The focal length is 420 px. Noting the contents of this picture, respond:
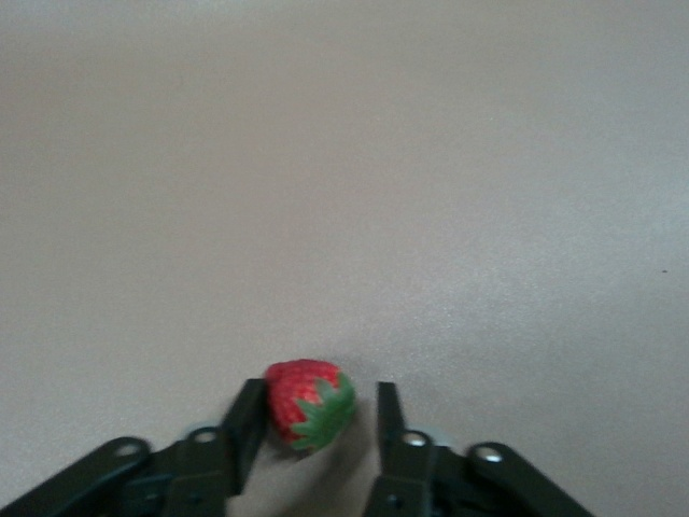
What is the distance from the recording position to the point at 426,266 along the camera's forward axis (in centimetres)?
19.4

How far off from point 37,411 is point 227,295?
0.078 m

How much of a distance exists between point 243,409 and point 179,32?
207 mm

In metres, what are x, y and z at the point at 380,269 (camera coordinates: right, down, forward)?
(0.015, 0.003, 0.190)

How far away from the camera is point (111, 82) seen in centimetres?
21.0

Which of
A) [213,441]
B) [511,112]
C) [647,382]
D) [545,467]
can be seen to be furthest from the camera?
[511,112]

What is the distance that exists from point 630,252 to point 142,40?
0.282 m

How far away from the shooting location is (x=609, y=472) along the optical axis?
0.169 m

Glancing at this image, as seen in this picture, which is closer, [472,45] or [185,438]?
[185,438]

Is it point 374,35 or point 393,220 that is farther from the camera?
point 374,35

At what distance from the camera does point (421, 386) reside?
172mm

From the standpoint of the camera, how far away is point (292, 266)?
185 millimetres

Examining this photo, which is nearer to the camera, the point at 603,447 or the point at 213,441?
the point at 213,441

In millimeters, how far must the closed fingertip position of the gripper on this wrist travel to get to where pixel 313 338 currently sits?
32

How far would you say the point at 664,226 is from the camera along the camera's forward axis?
8.84 inches

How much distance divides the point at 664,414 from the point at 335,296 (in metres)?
0.154

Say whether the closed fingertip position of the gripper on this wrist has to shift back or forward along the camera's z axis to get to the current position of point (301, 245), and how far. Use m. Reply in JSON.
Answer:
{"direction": "forward", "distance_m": 0.025}

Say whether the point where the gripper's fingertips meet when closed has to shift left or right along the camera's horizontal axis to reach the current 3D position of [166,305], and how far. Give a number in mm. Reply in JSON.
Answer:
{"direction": "left", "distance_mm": 64}

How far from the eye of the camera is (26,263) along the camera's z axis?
0.555 feet

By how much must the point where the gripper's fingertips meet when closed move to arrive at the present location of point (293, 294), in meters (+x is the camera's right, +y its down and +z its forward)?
(-0.013, -0.049, 0.016)

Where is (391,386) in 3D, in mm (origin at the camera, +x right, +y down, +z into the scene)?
(16, 46, 155)

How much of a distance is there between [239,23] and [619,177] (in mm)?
234

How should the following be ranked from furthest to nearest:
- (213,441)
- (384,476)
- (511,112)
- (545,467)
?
1. (511,112)
2. (545,467)
3. (213,441)
4. (384,476)

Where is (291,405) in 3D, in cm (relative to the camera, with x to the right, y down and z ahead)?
(-1.9, 4.9, 14.2)

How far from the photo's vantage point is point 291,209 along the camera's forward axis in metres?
0.196

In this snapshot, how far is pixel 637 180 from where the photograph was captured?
235 millimetres

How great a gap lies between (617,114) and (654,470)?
199 mm
